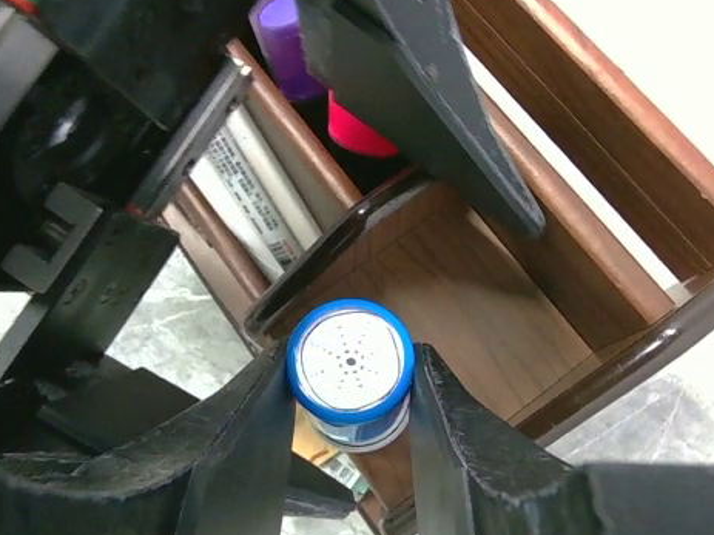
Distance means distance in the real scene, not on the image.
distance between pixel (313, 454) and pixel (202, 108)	135 millimeters
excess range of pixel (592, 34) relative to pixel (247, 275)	87 millimeters
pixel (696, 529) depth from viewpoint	31 millimeters
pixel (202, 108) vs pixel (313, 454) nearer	pixel (202, 108)
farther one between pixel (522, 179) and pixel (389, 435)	pixel (522, 179)
